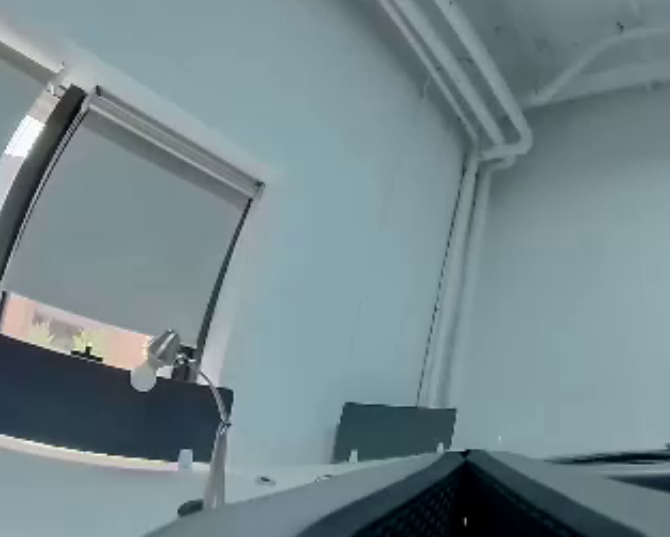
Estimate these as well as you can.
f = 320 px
farther from camera (the spot at pixel (446, 180) vs the spot at pixel (257, 292)) ... The spot at pixel (446, 180)
deeper object, the spot at pixel (431, 95) vs the spot at pixel (568, 272) ... The spot at pixel (431, 95)
the spot at pixel (461, 251) range from camera ... 193 centimeters
the spot at pixel (191, 373) depth ... 128 centimeters
the spot at pixel (564, 354) z-depth ... 135 centimeters
3D dist the spot at pixel (191, 373) to the spot at pixel (446, 180) ... 174 centimeters
